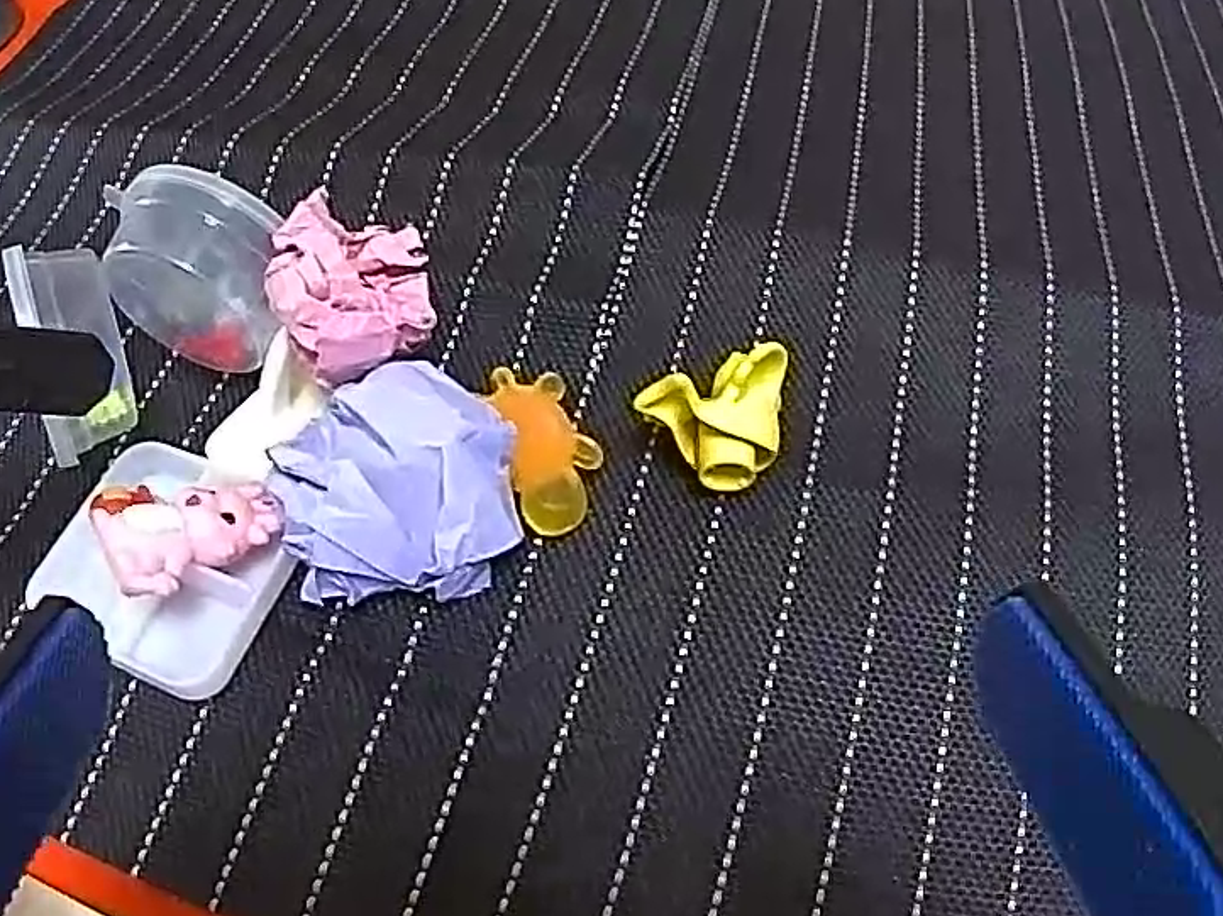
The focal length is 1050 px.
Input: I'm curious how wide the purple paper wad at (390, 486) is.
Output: 0.050 m.
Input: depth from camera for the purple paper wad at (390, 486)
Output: 0.214 m.
